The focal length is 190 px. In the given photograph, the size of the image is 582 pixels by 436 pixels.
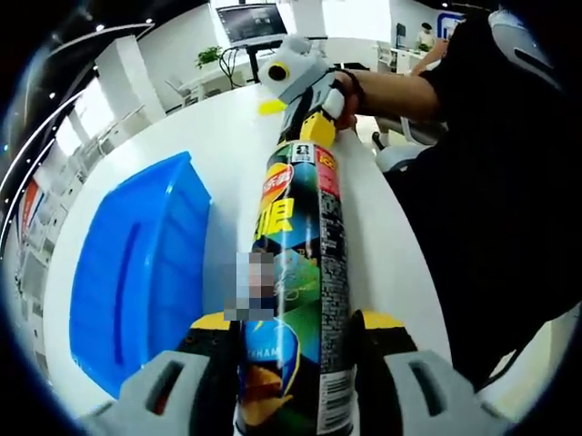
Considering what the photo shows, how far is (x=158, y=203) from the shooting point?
201 mm

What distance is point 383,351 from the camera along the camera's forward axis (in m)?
0.059

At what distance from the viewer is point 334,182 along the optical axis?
0.128m

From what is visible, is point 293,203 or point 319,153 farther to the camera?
point 319,153

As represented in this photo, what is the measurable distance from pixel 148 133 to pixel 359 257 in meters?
0.788

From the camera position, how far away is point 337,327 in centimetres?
7.7

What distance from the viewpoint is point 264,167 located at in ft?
0.812

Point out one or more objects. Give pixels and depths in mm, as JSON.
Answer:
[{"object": "tall printed chip tube", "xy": [298, 272], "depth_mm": 84}, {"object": "blue plastic box", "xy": [136, 272], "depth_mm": 174}]

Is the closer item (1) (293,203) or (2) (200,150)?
(1) (293,203)

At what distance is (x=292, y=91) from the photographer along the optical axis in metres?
0.206

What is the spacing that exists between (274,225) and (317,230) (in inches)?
0.90

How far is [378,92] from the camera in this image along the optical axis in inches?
9.08

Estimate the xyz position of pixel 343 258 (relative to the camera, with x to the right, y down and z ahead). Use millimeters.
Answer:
(25, 20, 102)

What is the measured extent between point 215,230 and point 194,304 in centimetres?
8.7

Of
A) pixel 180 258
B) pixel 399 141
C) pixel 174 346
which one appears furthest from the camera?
pixel 399 141

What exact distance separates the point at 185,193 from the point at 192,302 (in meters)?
0.098

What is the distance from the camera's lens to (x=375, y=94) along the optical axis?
0.233 m

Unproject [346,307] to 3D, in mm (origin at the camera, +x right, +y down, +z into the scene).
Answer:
(25, 43, 87)
